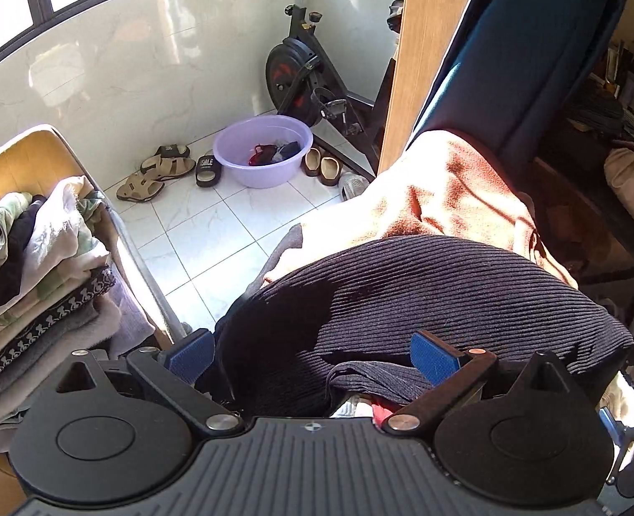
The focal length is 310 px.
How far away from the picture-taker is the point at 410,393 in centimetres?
32.4

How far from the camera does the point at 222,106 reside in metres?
1.630

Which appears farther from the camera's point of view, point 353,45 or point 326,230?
point 353,45

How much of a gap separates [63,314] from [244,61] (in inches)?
67.16

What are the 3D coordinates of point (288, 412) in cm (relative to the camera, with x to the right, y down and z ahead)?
(-3.9, 21.6, 39.4)

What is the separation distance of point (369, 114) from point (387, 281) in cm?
99.0

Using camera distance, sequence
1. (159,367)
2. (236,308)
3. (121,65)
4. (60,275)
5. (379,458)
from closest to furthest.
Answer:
(379,458)
(159,367)
(60,275)
(236,308)
(121,65)

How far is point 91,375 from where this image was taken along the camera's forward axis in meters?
0.066

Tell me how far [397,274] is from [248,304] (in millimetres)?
210

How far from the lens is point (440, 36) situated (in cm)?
44.6

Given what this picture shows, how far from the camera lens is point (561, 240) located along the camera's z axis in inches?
27.92

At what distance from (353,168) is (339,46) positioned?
26.44 inches

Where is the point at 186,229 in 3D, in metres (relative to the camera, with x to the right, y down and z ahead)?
(-0.571, -0.125, 1.271)

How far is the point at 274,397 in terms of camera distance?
41.0 cm

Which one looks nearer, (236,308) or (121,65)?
(236,308)

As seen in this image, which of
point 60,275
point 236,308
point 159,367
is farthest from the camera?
point 236,308

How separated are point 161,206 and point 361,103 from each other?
40.44 inches

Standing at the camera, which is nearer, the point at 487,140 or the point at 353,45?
the point at 487,140

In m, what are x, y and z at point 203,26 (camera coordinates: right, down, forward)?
(-0.585, -1.207, 1.198)

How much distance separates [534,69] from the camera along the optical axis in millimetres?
322

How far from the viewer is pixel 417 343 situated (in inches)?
4.98

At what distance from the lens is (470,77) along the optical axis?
1.293 feet

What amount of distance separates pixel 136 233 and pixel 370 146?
1.121 metres
